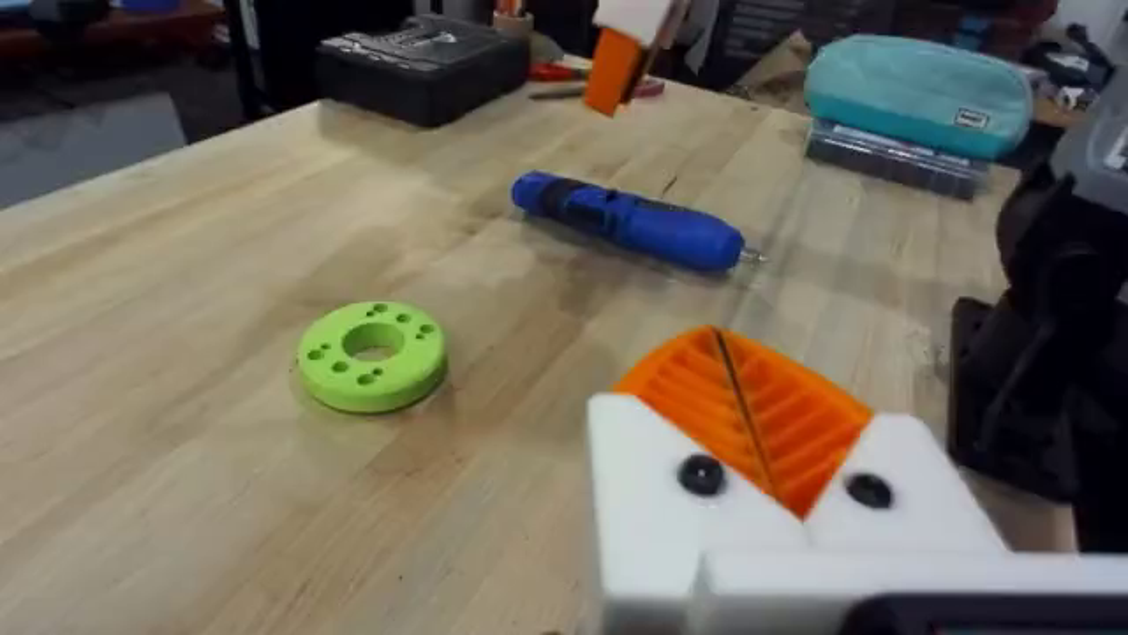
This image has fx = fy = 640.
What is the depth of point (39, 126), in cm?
127.6
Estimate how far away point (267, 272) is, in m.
0.478
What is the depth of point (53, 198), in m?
0.530
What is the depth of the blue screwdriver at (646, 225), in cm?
56.5
